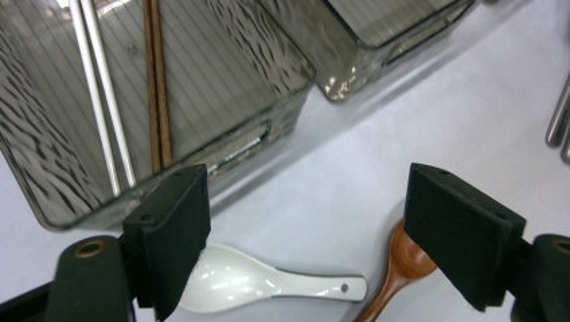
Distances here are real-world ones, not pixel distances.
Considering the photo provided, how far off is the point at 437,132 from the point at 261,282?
0.19m

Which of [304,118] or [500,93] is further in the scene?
[500,93]

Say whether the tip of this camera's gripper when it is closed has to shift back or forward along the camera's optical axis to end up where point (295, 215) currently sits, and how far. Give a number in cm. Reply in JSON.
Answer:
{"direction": "forward", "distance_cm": 10.3}

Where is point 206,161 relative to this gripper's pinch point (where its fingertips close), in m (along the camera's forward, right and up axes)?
(0.046, -0.053, 0.007)

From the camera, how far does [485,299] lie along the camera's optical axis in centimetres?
7.0

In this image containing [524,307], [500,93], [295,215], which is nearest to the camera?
[524,307]

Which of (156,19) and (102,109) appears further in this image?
(156,19)

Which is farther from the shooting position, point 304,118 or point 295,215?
point 304,118

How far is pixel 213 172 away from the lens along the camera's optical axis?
7.41 inches

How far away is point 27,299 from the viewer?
5.7 cm

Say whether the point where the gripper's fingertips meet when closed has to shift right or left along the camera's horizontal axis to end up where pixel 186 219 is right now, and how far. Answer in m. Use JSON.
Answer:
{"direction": "left", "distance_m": 0.037}

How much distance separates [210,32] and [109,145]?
123 millimetres

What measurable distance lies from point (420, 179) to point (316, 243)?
0.440ft

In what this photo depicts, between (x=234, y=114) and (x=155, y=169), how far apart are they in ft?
0.23

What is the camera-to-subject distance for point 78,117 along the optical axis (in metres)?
0.22

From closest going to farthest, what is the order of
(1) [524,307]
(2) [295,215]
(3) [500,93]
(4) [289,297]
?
(1) [524,307]
(4) [289,297]
(2) [295,215]
(3) [500,93]

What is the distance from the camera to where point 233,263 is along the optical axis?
0.651 ft

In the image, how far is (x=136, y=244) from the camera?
65 millimetres

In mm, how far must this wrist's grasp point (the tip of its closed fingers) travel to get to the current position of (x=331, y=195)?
114

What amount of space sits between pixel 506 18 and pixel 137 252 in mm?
375

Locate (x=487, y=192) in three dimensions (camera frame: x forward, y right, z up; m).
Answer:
(0.238, 0.167, -0.026)

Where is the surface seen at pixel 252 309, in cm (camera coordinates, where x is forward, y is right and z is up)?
(19.6, -2.2, -10.0)

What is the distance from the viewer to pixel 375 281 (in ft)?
0.69

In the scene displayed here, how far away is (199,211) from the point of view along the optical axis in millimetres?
91

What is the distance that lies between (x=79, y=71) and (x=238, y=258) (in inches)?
7.44

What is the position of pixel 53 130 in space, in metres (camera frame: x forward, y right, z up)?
(0.198, -0.159, 0.021)

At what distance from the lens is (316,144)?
0.762ft
